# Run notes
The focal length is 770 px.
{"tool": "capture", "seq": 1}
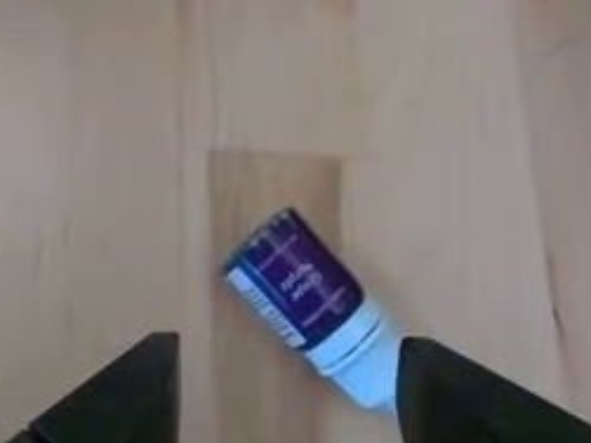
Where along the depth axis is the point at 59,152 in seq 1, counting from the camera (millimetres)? 152mm
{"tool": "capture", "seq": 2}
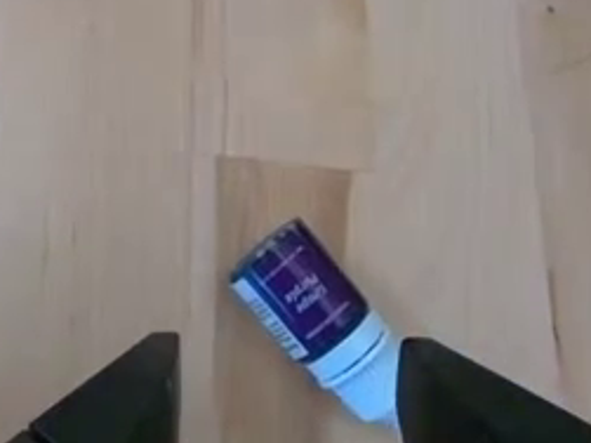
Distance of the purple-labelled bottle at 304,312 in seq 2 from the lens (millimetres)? 144mm
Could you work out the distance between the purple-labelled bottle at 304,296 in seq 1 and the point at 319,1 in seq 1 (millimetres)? 77mm
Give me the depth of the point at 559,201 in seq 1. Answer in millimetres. 190mm
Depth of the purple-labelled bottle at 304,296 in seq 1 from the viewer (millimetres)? 143mm
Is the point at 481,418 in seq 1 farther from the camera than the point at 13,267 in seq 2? no
